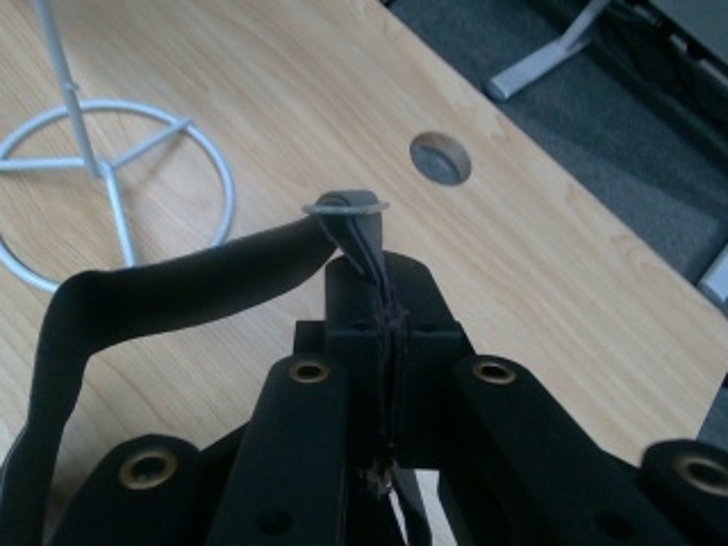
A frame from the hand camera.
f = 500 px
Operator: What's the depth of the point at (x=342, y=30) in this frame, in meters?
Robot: About 0.399 m
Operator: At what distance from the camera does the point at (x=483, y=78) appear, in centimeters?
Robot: About 137.7 cm
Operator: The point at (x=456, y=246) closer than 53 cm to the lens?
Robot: Yes
